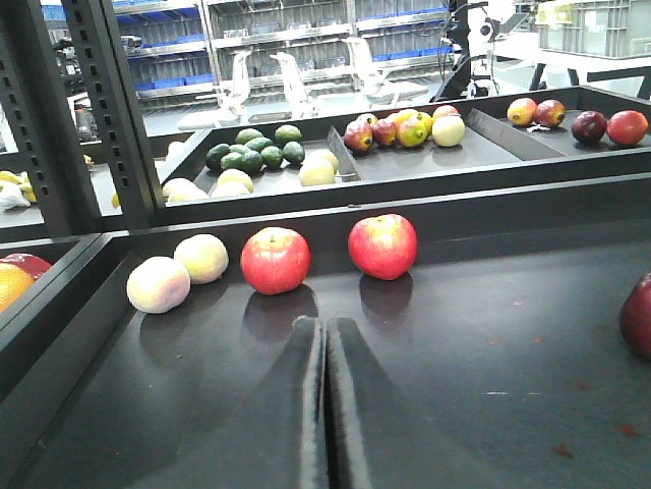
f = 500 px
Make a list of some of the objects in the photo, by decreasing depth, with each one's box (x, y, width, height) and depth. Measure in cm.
- red apple: [432, 105, 27, 18]; 146.5 cm
- red apple: [507, 98, 30, 28]; 141.6 cm
- dark red apple: [372, 118, 25, 29]; 139.2 cm
- dark red apple: [344, 120, 28, 33]; 136.4 cm
- dark red apple: [534, 99, 32, 29]; 135.7 cm
- dark red apple: [571, 111, 36, 33]; 117.5 cm
- red apple: [606, 110, 43, 36]; 112.4 cm
- red apple: [0, 254, 52, 26]; 77.9 cm
- red apple: [348, 214, 69, 66]; 68.8 cm
- red apple: [240, 227, 71, 68]; 68.4 cm
- black tray: [0, 174, 651, 314]; 54.1 cm
- dark red apple: [619, 272, 32, 88]; 49.1 cm

